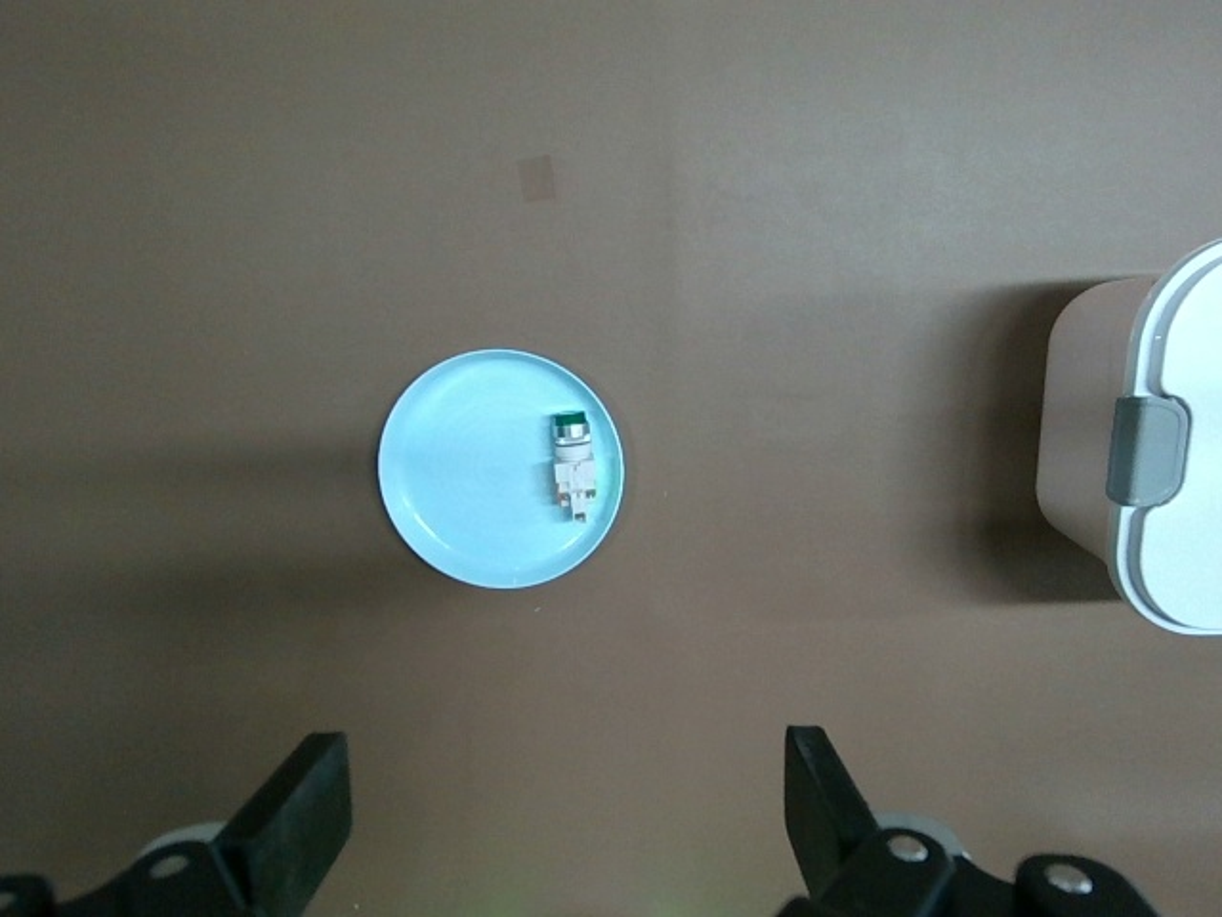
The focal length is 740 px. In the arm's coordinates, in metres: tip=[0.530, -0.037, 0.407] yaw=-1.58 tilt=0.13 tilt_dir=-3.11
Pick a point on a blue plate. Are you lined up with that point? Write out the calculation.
Blue plate: at (464, 457)
Going straight down, the gripper lands at: (600, 430)
Gap right in the image: about -0.105 m
Gap up in the image: about -0.021 m
Image right, in the arm's axes = (cos(yaw), sin(yaw)) = (cos(-1.58), sin(-1.58)) = (-0.009, -1.000)
Image up, in the arm's axes = (-sin(yaw), cos(yaw)) = (1.000, -0.009)
Move = gap right * image right + gap up * image up = -0.105 * (-0.009, -1.000) + (-0.021) * (1.000, -0.009) = (-0.020, 0.105) m
Target = tip + move = (0.530, -0.037) + (-0.020, 0.105) = (0.510, 0.068) m
Distance to move = sqrt((-0.020)^2 + 0.105^2) = 0.107 m
Lined up (within 0.02 m)? 0.107 >= 0.02, so no
